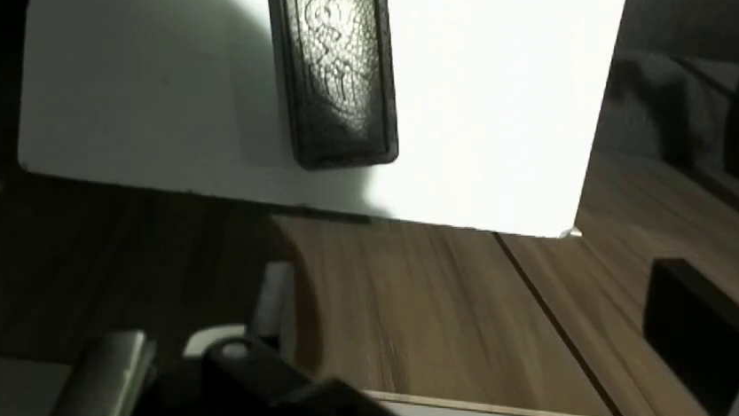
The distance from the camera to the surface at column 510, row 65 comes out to 34.9 centimetres.
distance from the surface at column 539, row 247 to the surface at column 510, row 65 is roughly 51.0 centimetres
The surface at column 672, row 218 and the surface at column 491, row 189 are 81.3 centimetres apart.
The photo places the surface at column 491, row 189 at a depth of 36.8 centimetres.
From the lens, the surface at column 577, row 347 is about 61.6 centimetres away.
